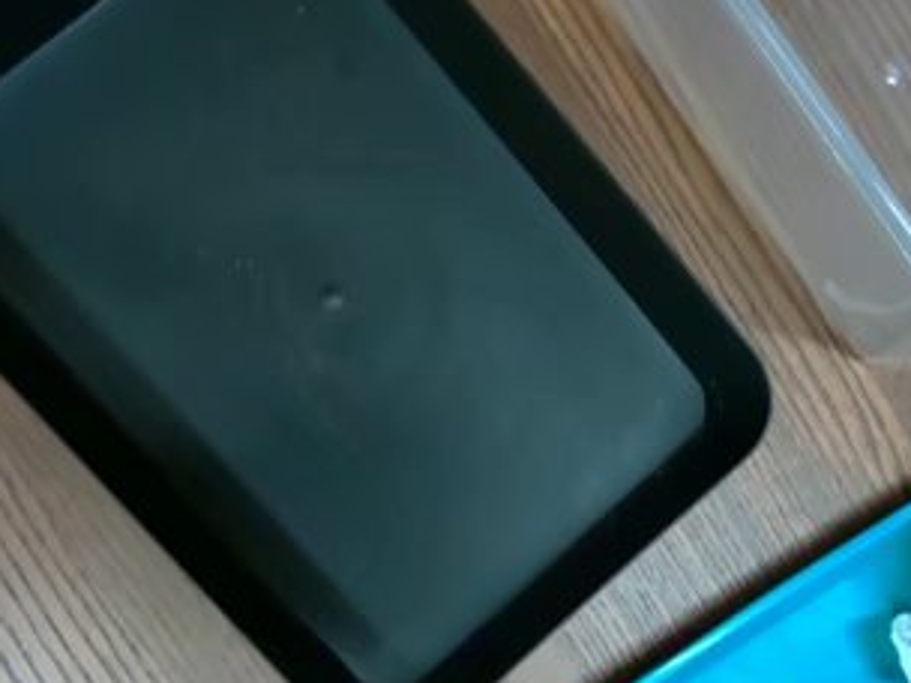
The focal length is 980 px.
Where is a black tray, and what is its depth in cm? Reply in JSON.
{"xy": [253, 214], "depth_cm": 33.9}
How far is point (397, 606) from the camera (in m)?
0.351
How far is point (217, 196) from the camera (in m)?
0.338
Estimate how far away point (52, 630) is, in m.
0.333
